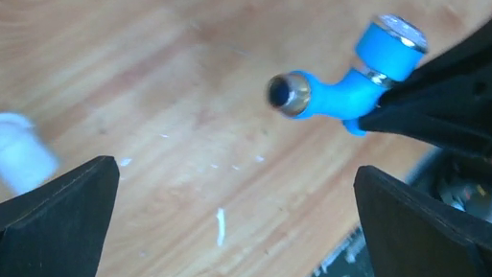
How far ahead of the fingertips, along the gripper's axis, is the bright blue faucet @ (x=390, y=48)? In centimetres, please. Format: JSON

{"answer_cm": 10}

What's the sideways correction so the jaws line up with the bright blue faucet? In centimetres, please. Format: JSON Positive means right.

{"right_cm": 9}

